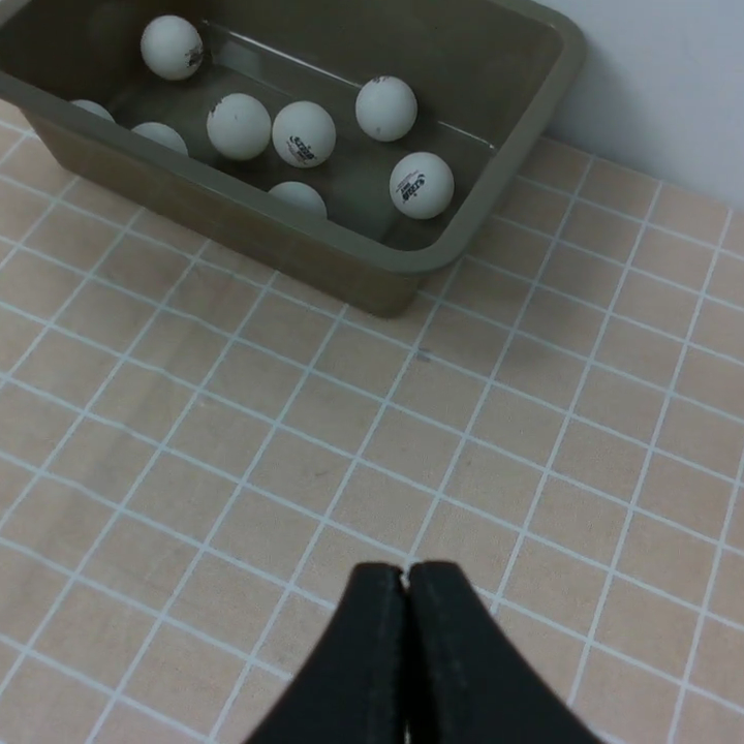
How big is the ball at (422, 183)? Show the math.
Actual span ≈ 3.9 cm
Edge pixels: (422, 152), (422, 218)
Span in the image = 218 − 152 = 66 px
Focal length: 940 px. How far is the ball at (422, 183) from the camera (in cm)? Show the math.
Depth = focal length × actual span / span in the image = 940 × 3.9 / 66 = 55.5 cm
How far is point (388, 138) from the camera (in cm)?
61.2
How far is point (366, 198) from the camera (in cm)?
59.4
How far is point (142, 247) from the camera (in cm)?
56.4
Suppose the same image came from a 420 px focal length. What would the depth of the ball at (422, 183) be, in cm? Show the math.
Depth = focal length × actual span / span in the image = 420 × 3.9 / 66 = 24.8 cm
